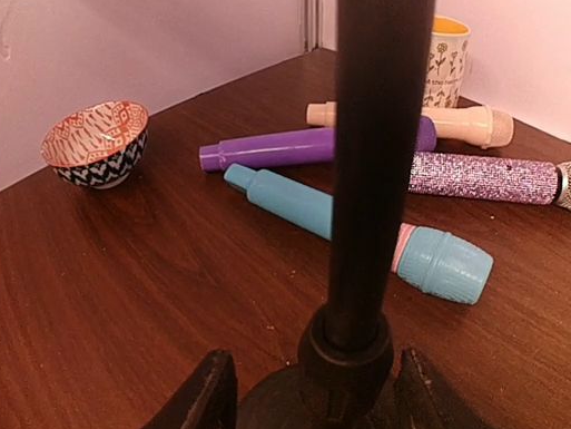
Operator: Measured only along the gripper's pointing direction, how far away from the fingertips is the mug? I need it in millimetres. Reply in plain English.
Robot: Along where the gripper points, the separation between its tips and the mug is 336 mm.
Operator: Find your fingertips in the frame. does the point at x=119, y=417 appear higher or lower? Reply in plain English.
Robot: The point at x=119, y=417 is lower in the frame.
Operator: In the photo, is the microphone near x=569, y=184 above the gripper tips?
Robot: Yes.
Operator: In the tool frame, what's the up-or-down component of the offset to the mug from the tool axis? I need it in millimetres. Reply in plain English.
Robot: In the wrist camera image, the vertical offset of the mug from the gripper's pointing line is 23 mm up.
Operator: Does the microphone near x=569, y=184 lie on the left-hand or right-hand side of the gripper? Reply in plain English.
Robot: With the gripper as reference, the microphone near x=569, y=184 sits to the right.
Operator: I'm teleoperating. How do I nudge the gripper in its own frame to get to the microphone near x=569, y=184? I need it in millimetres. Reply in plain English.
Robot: The hand-frame displacement from the fingertips to the microphone near x=569, y=184 is 240 mm right, 48 mm down and 201 mm forward.
